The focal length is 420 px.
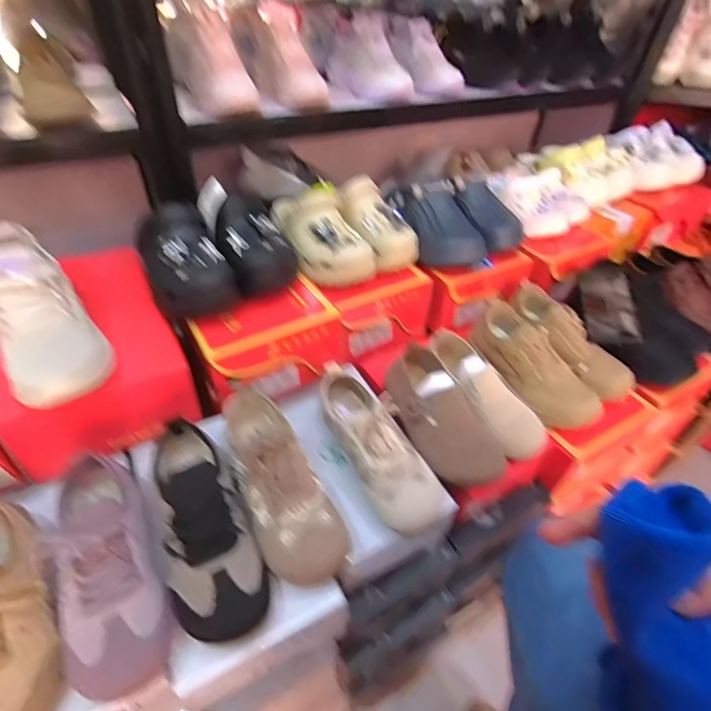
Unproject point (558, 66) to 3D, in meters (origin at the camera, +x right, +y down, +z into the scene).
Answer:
(0.544, -0.774, 1.126)

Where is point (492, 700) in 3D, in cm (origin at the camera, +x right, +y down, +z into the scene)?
(25.8, 65.1, 79.3)

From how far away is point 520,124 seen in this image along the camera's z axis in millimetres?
1214

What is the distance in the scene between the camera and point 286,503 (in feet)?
1.37

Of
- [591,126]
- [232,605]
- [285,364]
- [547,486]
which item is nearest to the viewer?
[232,605]

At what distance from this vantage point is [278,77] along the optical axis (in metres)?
0.79

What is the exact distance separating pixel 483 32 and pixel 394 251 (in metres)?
0.69

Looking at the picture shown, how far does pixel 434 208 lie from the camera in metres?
0.71

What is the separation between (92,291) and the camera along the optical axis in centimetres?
58.6

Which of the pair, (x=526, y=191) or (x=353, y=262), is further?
(x=526, y=191)

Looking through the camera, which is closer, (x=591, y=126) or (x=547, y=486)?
(x=547, y=486)

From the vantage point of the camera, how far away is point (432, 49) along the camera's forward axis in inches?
34.39

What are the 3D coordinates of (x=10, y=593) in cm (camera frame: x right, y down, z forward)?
(-28.6, 19.7, 34.9)

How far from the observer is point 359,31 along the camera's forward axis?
2.621 feet

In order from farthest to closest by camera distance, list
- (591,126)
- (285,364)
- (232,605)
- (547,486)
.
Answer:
(591,126) > (547,486) > (285,364) > (232,605)

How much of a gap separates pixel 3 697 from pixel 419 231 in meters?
0.71

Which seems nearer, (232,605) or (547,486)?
(232,605)

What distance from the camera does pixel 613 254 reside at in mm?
797

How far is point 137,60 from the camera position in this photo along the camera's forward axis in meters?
0.59

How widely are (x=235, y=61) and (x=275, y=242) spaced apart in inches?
15.12

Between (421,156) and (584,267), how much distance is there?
0.56 meters

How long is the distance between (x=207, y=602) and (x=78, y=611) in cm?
10.3

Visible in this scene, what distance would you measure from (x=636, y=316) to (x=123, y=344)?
738 millimetres
